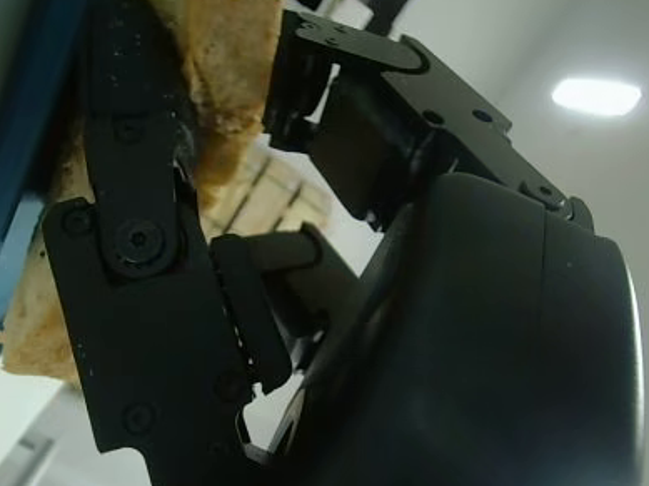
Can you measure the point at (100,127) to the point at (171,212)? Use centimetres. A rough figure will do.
About 2 centimetres
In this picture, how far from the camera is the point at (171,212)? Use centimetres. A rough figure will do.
About 8 centimetres
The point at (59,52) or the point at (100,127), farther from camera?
The point at (59,52)
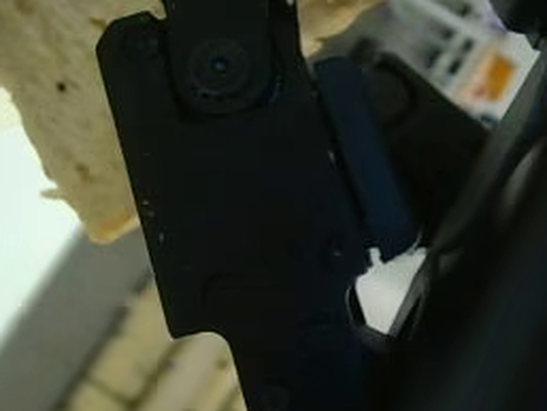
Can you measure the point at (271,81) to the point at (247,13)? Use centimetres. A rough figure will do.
About 1 centimetre
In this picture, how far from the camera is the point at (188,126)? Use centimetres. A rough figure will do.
About 8 centimetres
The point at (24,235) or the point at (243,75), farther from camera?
The point at (24,235)
